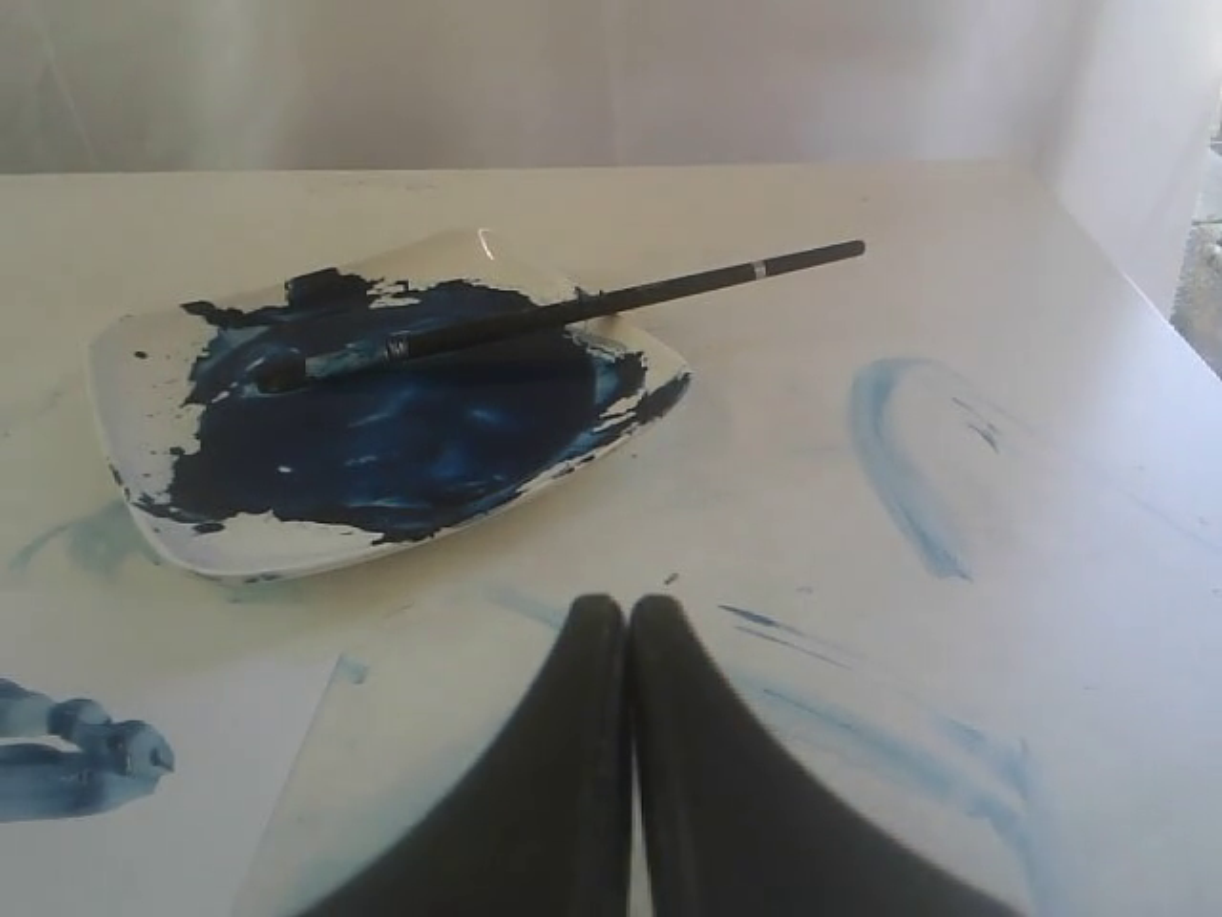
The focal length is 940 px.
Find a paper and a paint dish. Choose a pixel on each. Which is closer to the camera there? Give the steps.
Paper: at (138, 812), depth ~ 28.1 cm
Paint dish: at (243, 482), depth ~ 40.1 cm
Comparison: 28.1 < 40.1
Answer: paper
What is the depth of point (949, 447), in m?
0.412
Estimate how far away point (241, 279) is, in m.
0.575
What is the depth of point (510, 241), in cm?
60.8
